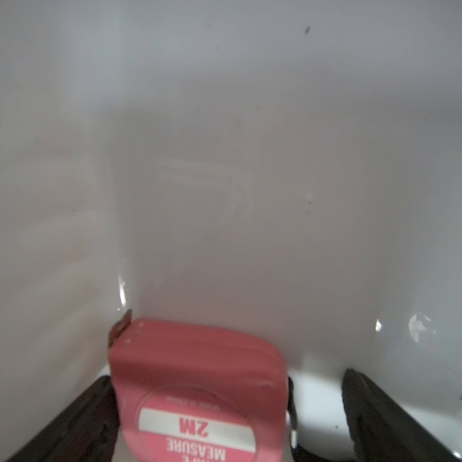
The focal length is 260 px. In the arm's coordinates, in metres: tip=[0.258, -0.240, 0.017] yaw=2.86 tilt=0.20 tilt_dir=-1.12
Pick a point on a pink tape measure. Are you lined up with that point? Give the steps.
Pink tape measure: pixel (199, 371)
Where the gripper would land: (233, 387)
Gap right in the image ≈ -0.008 m
Gap up in the image ≈ 0.017 m
Image right, in the arm's axes = (cos(yaw), sin(yaw)) = (cos(2.86), sin(2.86)) = (-0.961, 0.278)
Image up, in the arm's axes = (-sin(yaw), cos(yaw)) = (-0.278, -0.961)
Move = gap right · image right + gap up · image up = -0.008 · (-0.961, 0.278) + 0.017 · (-0.278, -0.961) = (0.003, -0.019) m
New position = tip + move = (0.258, -0.240) + (0.003, -0.019) = (0.261, -0.259) m
Length of the move = √(0.003² + (-0.019)²) = 0.019 m
Lined up (within 0.02 m)? 0.019 < 0.02, so yes
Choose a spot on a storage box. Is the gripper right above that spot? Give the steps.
Storage box: pixel (227, 119)
Where the gripper would land: (233, 387)
Gap right in the image ≈ -0.001 m
Gap up in the image ≈ 0.085 m
Image right, in the arm's axes = (cos(yaw), sin(yaw)) = (cos(2.86), sin(2.86)) = (-0.961, 0.278)
Image up, in the arm's axes = (-sin(yaw), cos(yaw)) = (-0.278, -0.961)
Move = gap right · image right + gap up · image up = -0.001 · (-0.961, 0.278) + 0.085 · (-0.278, -0.961) = (-0.023, -0.082) m
New position = tip + move = (0.258, -0.240) + (-0.023, -0.082) = (0.235, -0.322) m
Length of the move = √((-0.023)² + (-0.082)²) = 0.085 m
Lined up (within 0.02 m)? 0.085 ≥ 0.02, so no
